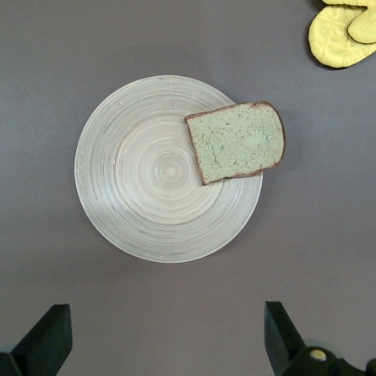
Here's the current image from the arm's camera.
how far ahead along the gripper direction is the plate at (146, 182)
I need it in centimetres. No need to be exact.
That'd be 40 centimetres.
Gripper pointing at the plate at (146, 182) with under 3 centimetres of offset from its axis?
nope
